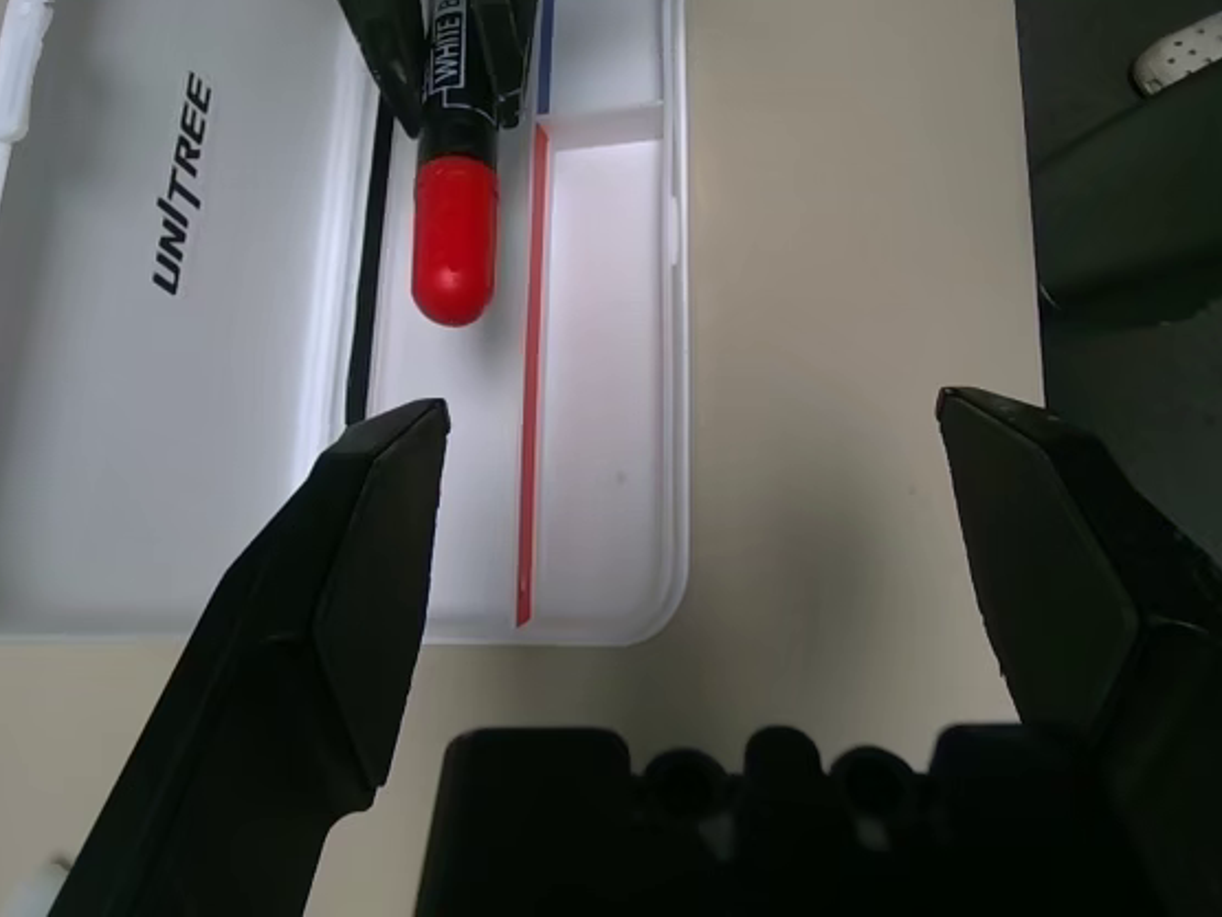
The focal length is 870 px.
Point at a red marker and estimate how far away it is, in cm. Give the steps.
Location: (456, 185)
Edge pixels: (425, 111), (493, 113)
Span in pixels = √((493 − 425)² + (113 − 111)²) = 68 px
Physical span ≈ 1.5 cm
Distance from the camera = focal length × physical span ÷ span in pixels = 870 × 1.5 ÷ 68 = 19.2 cm
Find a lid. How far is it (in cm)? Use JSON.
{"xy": [157, 251], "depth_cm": 18.6}
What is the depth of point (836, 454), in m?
0.205
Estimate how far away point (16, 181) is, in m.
0.156
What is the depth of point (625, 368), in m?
0.218
